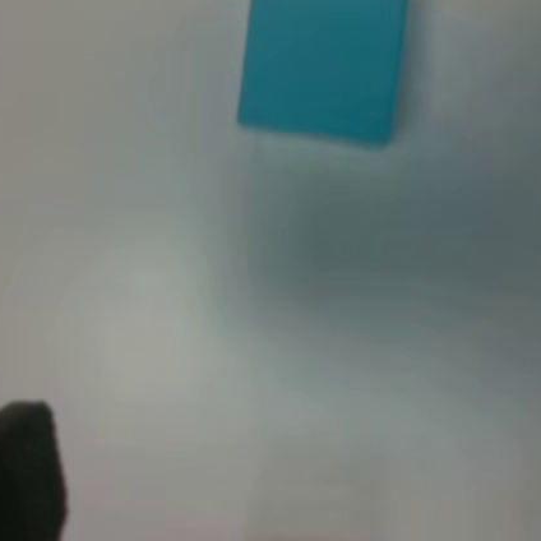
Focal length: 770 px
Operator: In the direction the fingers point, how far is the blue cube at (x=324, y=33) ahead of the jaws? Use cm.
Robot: about 9.7cm
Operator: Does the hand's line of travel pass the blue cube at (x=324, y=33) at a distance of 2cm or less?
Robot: no
